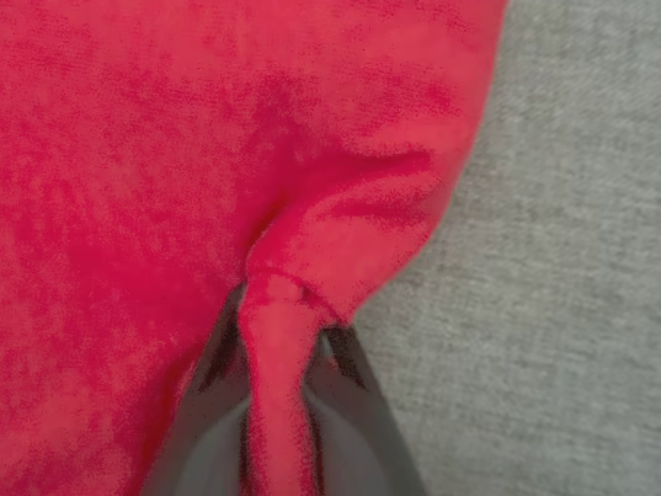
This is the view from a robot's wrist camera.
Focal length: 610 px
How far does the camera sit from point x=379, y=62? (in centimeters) Roughly 10.1 centimeters.
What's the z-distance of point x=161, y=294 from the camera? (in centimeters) 10.0 centimeters, roughly.
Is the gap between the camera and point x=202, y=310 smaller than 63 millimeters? No
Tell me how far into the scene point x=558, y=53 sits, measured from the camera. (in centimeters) Its depth is about 11.2 centimeters.
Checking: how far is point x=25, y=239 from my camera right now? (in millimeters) Estimated at 101 millimeters.
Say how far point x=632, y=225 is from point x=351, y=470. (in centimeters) Roughly 6.6 centimeters.
